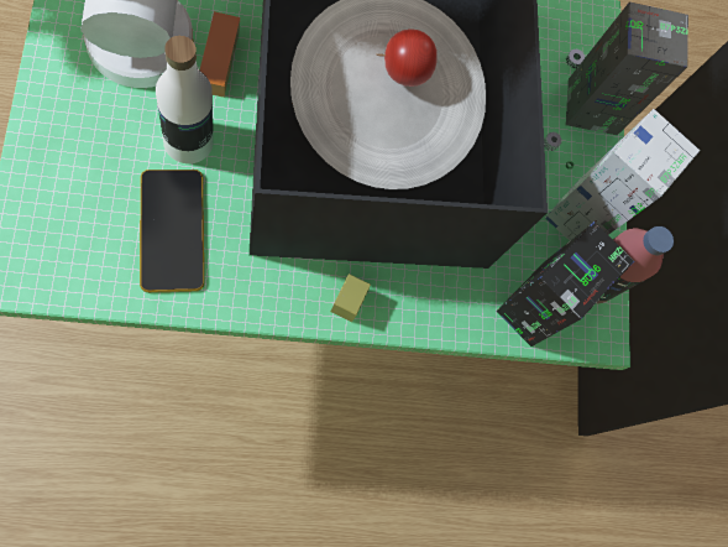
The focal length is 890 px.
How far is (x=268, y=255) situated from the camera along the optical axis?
3.544 ft

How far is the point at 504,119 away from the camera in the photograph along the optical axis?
1.07 meters

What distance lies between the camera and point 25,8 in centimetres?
188.7

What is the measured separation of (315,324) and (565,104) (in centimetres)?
46.3

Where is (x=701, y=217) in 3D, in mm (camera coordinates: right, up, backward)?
(541, 90, -1396)

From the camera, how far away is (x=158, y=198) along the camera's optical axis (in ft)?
3.52

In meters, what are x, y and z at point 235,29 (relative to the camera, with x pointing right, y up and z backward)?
(-0.162, 0.308, -1.122)

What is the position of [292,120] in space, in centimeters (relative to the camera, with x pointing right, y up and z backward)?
(-9.1, 19.4, -113.1)

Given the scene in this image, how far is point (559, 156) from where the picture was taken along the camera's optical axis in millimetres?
1180

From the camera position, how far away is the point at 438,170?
1.03 metres

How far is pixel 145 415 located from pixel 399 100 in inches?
37.00

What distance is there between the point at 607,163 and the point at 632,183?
0.04 meters

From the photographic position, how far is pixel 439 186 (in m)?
1.14

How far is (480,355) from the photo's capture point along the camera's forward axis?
110.7 centimetres

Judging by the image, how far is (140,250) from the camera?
105.6cm

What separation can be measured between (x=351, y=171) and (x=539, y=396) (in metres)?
0.99
